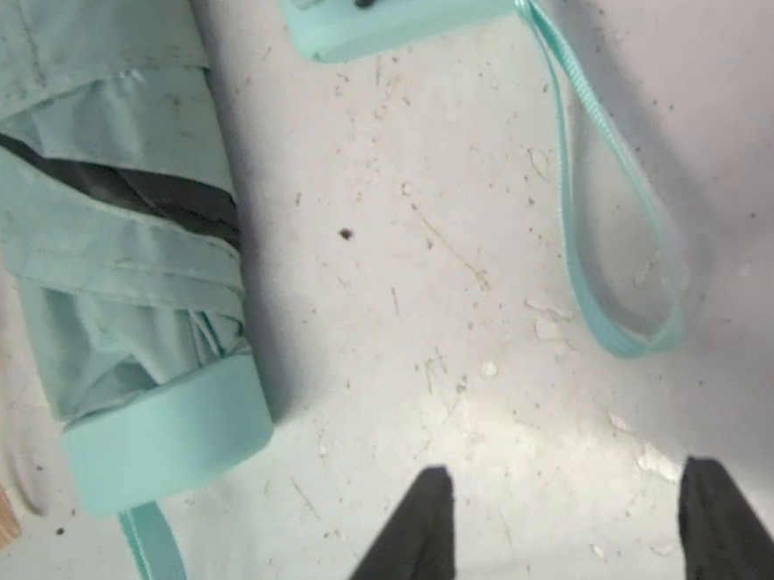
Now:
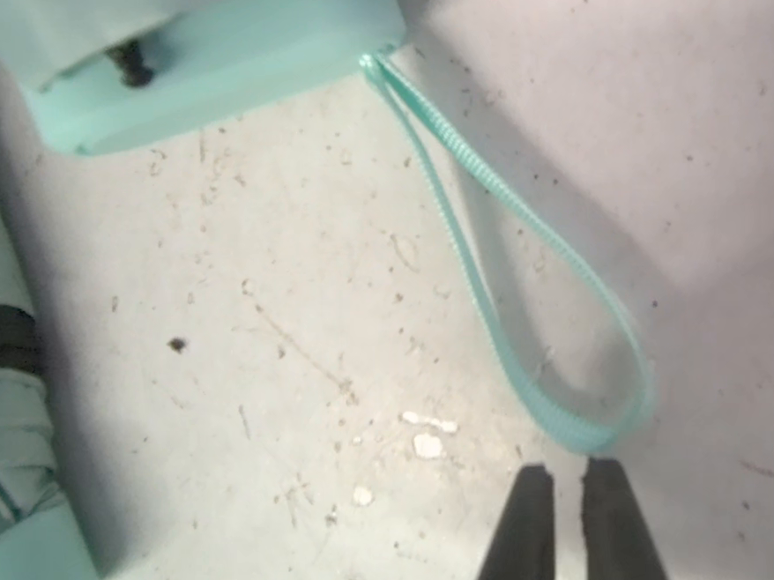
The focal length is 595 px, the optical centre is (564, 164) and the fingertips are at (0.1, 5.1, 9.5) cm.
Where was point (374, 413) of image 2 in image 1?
[503, 299]
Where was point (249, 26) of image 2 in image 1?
out of view
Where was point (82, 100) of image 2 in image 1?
[327, 15]
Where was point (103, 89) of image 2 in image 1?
[341, 8]
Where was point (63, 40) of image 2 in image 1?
out of view
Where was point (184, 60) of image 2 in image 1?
out of view
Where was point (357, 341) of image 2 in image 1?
[493, 237]
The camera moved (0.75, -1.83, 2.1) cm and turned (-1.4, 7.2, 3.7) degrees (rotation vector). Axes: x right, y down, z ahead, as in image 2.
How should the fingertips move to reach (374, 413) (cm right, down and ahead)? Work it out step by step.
In image 1: (503, 299)
Lens distortion: small
Corrected for the turn = (503, 299) rotated by (1.4, -7.2, -3.7) degrees = (435, 292)
Shift in y = 292 - 413 = -121 px
Pixels from centre = 292 - 164 = 128 px
Depth = (focal length * move down - pixels from centre * move ahead) / shift = (595 * (-1.83) - 128 * 2.1) / (-121) = (-1088.85 - 268.8) / (-121) = -1357.65 / (-121) = 11.2 cm
Right of the camera ≈ -3.6 cm
Down from the camera ≈ 4.4 cm
From the fingertips = (right, down, depth) - fingertips = (-3.6, 4.4, 11.2) - (0.1, 5.1, 9.5) = (-3.7, -0.7, 1.7) cm
Between the fingers? no
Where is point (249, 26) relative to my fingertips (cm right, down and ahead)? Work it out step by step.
In image 1: out of view, so can't triangulate
Estimated depth ≈ 8.8 cm
Right of the camera = (x - centre x) * depth / focal length = (249 - 564) * 8.8 / 595 = -4.7 cm
Down from the camera = (y - centre y) * depth / focal length = (26 - 164) * 8.8 / 595 = -2.0 cm
From the fingertips = (right, down, depth) - fingertips = (-4.7, -2.0, 8.8) - (0.1, 5.1, 9.5) = (-4.8, -7.1, -0.7) cm
Between the fingers? no
